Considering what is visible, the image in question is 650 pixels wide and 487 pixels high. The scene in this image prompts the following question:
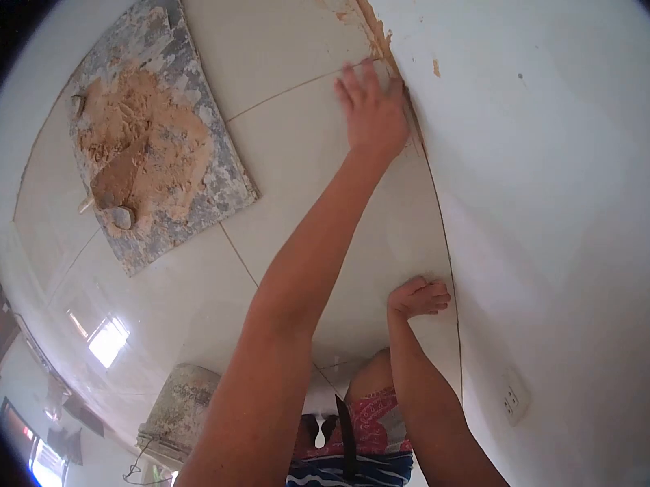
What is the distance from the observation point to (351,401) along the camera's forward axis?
0.48 metres

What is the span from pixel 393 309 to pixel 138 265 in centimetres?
59.2

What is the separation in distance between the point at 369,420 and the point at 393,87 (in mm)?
601

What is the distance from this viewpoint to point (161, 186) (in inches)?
15.79

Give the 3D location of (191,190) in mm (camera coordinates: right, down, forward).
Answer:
(-248, -98, 409)

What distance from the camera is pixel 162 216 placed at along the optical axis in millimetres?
427

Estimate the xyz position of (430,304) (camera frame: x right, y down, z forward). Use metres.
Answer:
(0.214, 0.124, 0.467)

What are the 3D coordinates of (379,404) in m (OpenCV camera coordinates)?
(0.104, 0.330, 0.426)

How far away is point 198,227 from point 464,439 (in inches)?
21.64

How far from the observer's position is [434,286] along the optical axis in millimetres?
461

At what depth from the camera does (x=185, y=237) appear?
1.460 feet

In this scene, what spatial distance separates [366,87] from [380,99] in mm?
30

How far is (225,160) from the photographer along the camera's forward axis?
1.263 feet

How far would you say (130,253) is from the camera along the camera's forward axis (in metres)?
0.46

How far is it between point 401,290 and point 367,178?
0.27m

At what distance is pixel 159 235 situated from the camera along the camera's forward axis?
0.44 metres

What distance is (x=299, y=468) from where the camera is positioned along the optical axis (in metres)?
0.22
